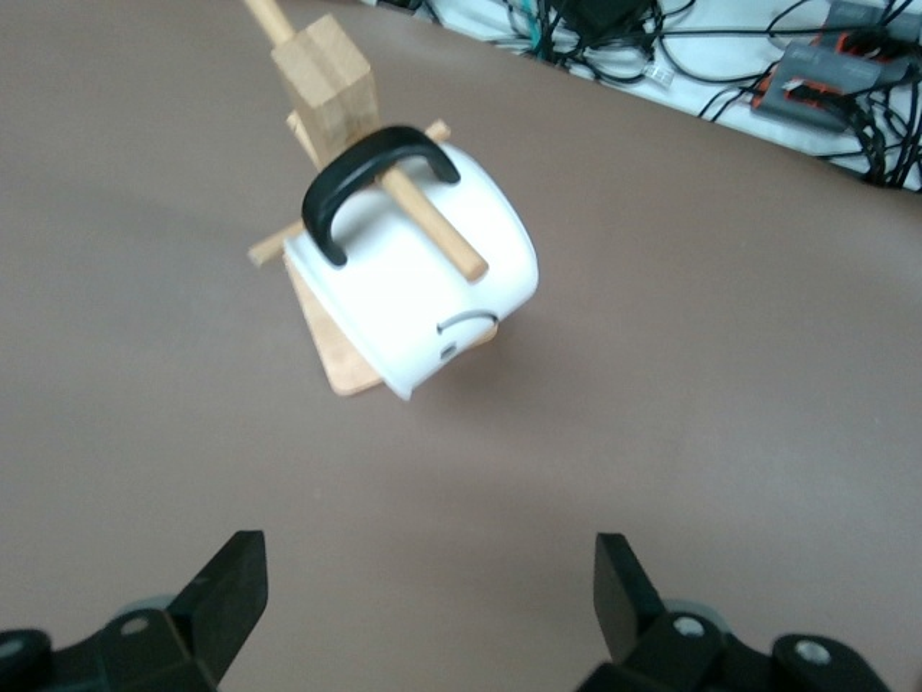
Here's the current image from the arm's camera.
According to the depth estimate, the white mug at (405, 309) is 23 cm from the camera.
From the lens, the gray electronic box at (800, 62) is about 54 cm away.
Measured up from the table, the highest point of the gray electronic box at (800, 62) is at 5 cm.
